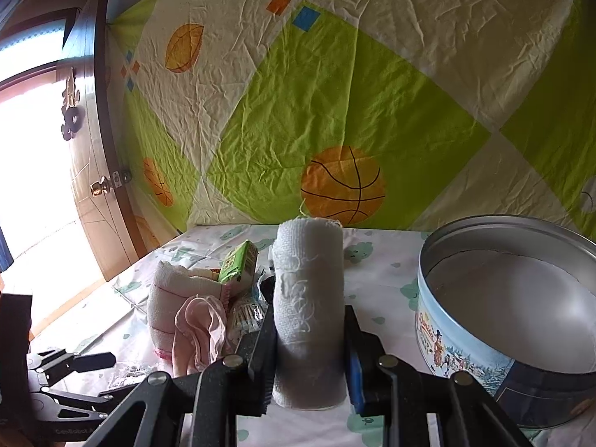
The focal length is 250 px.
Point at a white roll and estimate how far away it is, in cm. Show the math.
Pixel: (308, 247)
Edges: (274, 314), (343, 313)
Span in pixels = √((343 - 274)² + (314 - 313)²) = 69 px
True span ≈ 2.7 cm
Depth = focal length × true span / span in pixels = 250 × 2.7 / 69 = 9.8 cm
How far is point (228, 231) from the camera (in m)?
0.586
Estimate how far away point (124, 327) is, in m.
0.291
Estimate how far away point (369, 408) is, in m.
0.064
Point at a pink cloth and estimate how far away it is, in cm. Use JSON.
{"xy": [200, 320], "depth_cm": 23.3}
